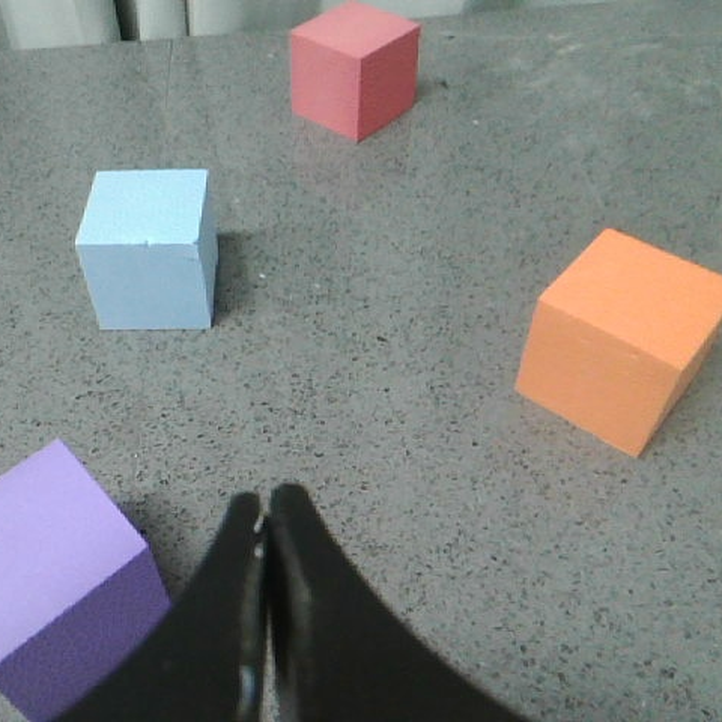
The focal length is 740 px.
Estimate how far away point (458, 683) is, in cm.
6.6
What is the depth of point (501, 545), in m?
0.305
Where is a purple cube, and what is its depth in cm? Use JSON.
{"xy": [45, 582], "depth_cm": 24.1}
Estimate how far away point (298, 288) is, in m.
0.414
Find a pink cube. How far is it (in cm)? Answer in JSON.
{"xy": [352, 53], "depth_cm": 46.8}
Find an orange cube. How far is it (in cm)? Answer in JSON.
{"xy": [623, 330], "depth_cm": 29.5}
